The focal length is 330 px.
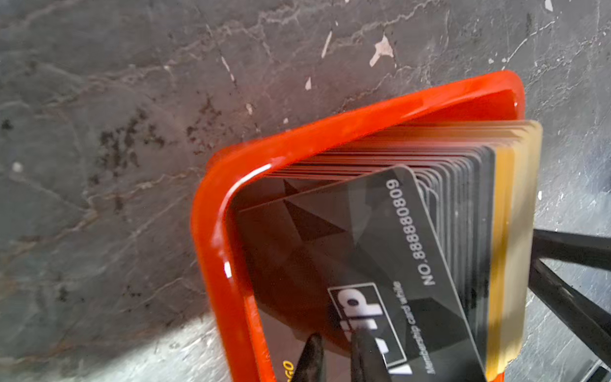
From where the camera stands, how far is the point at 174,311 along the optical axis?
10.3cm

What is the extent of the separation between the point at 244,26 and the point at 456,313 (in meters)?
0.091

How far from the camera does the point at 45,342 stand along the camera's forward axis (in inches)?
3.55

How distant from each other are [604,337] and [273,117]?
15.7cm

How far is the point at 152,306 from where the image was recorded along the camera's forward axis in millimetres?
100

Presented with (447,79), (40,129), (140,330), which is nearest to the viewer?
(40,129)

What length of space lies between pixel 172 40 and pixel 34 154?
3.8cm

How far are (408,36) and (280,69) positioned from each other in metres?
0.052

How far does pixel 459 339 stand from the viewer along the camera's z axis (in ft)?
0.283

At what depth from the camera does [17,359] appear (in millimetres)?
89

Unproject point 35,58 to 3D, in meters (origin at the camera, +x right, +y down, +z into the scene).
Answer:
(-0.055, -0.026, 0.073)

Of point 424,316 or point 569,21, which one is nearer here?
point 424,316

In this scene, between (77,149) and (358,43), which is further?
(358,43)

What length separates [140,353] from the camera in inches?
4.01

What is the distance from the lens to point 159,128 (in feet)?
0.285

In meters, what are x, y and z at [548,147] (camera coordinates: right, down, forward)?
(0.149, -0.025, 0.186)

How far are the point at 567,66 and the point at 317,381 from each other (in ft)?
0.679

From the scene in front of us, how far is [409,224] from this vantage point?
0.079m

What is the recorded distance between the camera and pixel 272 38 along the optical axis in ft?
0.304

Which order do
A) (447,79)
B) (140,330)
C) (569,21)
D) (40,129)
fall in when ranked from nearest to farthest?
1. (40,129)
2. (140,330)
3. (447,79)
4. (569,21)

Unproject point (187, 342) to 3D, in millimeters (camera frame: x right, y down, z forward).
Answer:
(-35, 43, 108)

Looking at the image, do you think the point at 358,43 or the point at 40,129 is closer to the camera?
the point at 40,129

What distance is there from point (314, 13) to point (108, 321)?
0.322ft
